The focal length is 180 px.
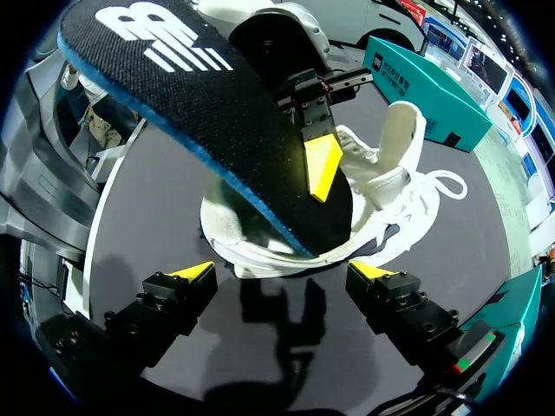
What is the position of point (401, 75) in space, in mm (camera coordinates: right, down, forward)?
(283, -290, 287)

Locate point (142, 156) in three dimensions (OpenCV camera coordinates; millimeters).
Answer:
(-273, -85, 280)

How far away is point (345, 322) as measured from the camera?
6.46 inches

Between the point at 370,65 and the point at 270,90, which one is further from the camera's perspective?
the point at 370,65

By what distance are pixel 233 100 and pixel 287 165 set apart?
41 mm

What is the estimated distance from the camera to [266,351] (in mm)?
149

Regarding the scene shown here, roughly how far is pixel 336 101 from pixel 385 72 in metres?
0.40

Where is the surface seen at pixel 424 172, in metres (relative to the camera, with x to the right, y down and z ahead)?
(0.271, -0.052, 0.268)

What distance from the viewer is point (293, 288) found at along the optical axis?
0.19 m

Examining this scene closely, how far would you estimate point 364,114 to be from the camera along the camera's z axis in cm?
33.4

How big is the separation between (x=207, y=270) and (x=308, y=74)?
0.16 m

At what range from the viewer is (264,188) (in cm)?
7.5

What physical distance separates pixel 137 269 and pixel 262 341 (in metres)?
0.19

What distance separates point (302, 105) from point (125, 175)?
34.6 centimetres

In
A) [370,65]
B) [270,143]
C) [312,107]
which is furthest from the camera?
[370,65]

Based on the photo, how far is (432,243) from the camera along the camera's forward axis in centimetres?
20.4

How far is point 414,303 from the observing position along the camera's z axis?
0.06m

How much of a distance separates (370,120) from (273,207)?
35.7 cm

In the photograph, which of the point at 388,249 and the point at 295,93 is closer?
the point at 295,93

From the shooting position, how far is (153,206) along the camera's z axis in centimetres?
22.9

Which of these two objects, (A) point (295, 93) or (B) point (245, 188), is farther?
(A) point (295, 93)

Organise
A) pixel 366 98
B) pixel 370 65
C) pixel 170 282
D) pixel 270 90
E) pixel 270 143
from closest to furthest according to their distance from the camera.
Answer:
pixel 170 282 → pixel 270 143 → pixel 270 90 → pixel 366 98 → pixel 370 65

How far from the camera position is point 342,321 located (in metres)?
0.17
